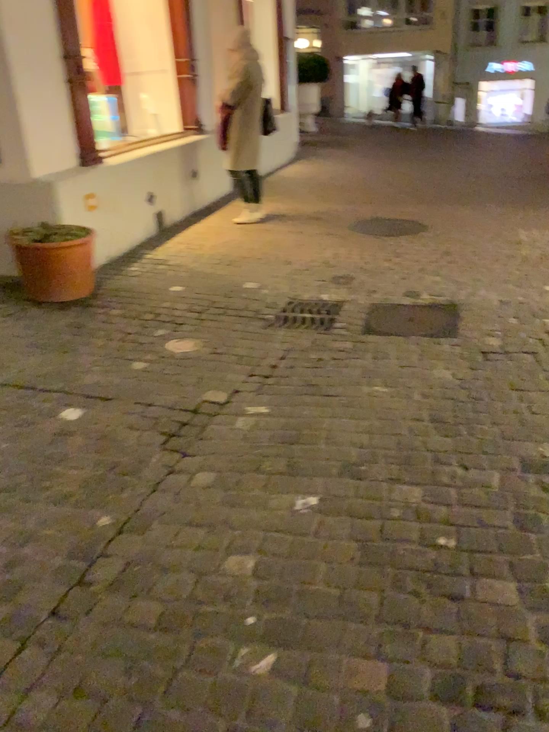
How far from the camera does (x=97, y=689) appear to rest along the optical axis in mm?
1396

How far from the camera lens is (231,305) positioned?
3.79 m

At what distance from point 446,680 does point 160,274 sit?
11.5 ft

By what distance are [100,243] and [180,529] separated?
298 centimetres

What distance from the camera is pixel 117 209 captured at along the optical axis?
4570 mm

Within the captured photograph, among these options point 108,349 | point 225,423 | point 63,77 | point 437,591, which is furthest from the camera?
point 63,77

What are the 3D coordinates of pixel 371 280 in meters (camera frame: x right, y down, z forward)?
(0.69, -0.54, 4.20)

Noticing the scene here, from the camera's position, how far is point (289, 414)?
2.55 m

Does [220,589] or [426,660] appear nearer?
[426,660]

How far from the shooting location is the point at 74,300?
12.8 ft

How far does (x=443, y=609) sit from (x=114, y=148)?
4227mm

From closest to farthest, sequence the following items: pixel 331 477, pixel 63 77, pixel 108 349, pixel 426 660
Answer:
pixel 426 660
pixel 331 477
pixel 108 349
pixel 63 77

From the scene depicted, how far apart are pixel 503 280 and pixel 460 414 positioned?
2.04 metres

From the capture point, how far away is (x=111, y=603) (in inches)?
64.8

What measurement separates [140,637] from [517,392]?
188 cm

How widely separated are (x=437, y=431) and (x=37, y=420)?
163 centimetres

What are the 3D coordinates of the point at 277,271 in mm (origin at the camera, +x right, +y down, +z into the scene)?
(30, -627, 4371)

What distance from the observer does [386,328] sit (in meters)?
3.38

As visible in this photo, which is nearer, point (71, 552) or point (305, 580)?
point (305, 580)

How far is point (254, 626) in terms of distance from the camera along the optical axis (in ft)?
5.03

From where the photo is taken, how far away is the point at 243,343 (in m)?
3.26

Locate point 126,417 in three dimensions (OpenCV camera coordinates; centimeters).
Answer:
(-63, 25, 256)

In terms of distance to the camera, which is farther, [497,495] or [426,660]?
[497,495]
